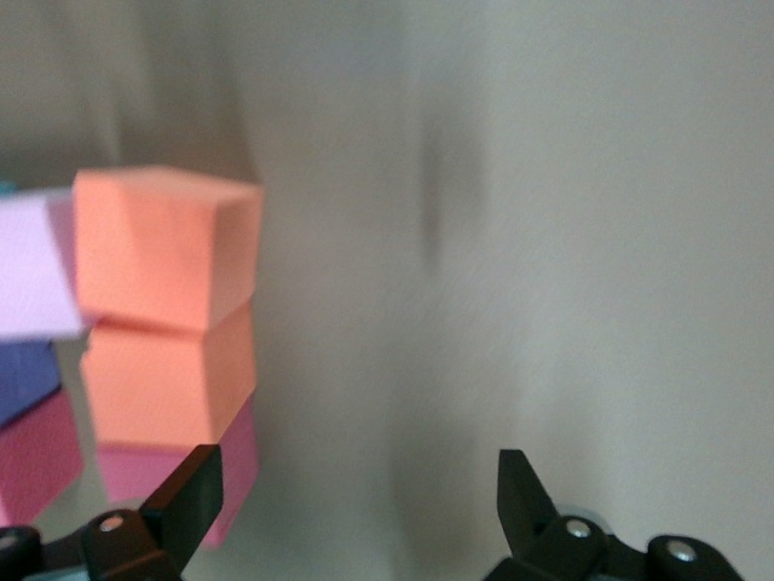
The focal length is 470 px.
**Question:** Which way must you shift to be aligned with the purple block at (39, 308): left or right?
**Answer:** Left

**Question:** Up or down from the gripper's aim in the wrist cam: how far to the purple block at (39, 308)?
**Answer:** Up: 53 millimetres

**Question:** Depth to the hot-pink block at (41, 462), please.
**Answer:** 274 millimetres

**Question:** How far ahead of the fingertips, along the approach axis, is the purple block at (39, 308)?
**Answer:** 46 millimetres

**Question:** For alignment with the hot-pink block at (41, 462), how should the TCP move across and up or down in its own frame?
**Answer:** Left: 196 millimetres, down: 46 millimetres

